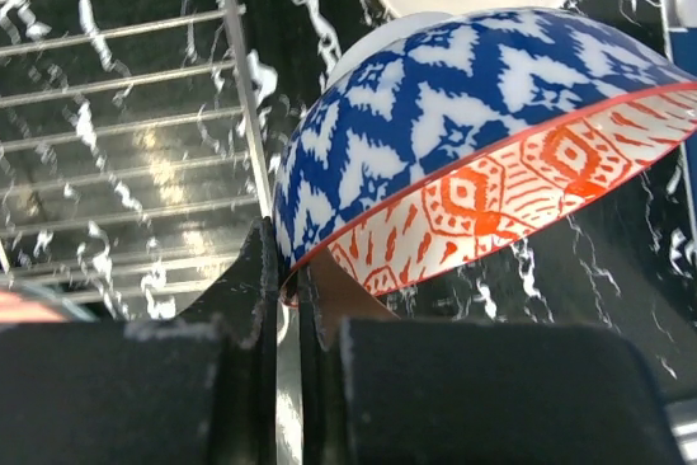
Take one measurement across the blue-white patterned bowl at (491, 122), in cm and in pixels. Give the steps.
Actual size ~ 8.5 cm
Edges: (276, 225), (650, 50)
Size in pixels = sqrt((650 - 276)**2 + (225 - 50)**2) = 413 px
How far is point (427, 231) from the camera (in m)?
0.182
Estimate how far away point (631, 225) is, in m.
0.358
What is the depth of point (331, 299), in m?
0.086
